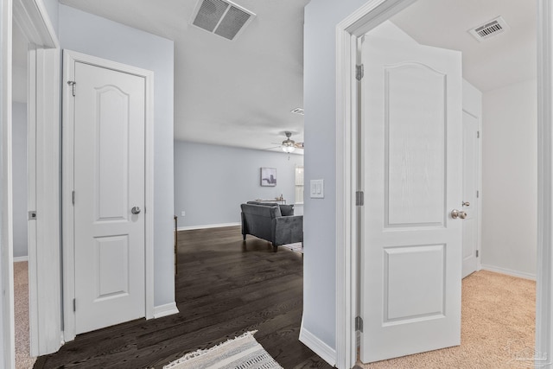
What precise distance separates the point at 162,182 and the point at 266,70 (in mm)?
1754

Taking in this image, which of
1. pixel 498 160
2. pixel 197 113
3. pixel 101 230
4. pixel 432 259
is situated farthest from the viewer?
pixel 197 113

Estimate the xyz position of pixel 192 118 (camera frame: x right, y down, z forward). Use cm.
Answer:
(-167, -130, 487)

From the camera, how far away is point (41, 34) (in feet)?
5.09

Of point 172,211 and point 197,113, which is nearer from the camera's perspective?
point 172,211

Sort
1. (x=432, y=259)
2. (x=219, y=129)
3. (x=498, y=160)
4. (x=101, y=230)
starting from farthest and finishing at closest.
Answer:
(x=219, y=129), (x=498, y=160), (x=101, y=230), (x=432, y=259)

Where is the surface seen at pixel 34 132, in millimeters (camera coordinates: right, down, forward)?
(-1624, -349, 1652)

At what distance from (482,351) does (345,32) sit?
233 centimetres

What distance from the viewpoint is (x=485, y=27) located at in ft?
6.68

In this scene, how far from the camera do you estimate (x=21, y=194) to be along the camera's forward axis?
12.4ft

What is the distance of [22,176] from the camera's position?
3793mm

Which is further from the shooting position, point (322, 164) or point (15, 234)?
point (15, 234)

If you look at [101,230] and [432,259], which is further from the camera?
[101,230]

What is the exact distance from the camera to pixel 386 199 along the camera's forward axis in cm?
160

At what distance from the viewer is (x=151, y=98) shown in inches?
84.6

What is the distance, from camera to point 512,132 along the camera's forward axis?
323cm

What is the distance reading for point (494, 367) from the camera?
156cm

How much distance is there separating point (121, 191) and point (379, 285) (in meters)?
2.09

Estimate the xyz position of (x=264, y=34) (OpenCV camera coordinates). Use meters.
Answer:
(-0.10, -1.33, 2.18)

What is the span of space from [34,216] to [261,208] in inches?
139

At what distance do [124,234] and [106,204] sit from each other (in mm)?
285

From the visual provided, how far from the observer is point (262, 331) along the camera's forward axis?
1.95 m

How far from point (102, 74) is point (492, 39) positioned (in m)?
3.36
